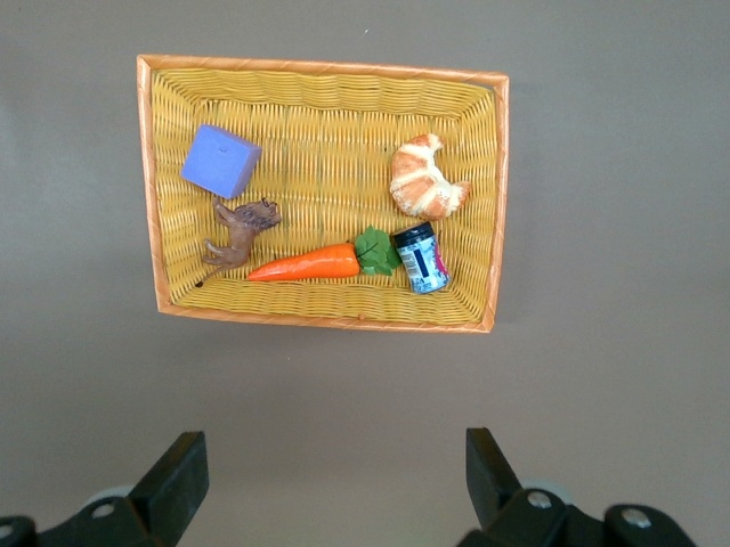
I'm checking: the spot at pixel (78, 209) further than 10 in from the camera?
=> yes
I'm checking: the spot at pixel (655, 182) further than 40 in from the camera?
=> no
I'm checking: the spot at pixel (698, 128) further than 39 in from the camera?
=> no
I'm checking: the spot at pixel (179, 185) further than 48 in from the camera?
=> no
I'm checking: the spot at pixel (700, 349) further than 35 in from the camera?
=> no
